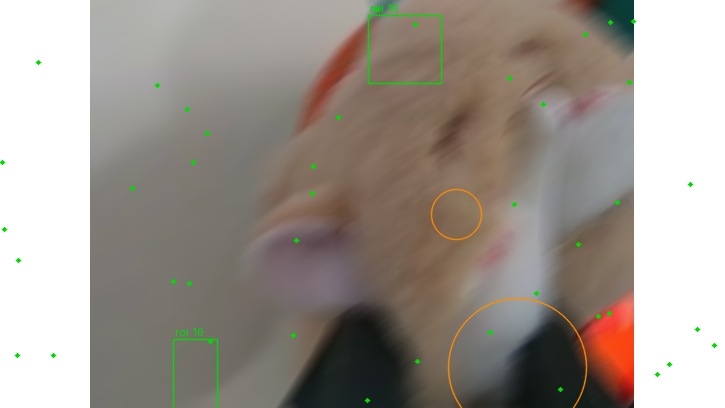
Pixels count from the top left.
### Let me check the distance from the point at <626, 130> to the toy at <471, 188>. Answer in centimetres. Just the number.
2.6

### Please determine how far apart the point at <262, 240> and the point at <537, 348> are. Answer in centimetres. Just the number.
3.3

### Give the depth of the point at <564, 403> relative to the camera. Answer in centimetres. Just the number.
6.2

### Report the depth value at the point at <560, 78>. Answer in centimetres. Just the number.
8.2

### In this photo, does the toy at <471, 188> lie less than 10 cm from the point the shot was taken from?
yes

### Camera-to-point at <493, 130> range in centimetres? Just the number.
7.6

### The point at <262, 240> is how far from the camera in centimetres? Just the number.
7.6

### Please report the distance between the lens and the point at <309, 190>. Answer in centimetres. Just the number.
8.0

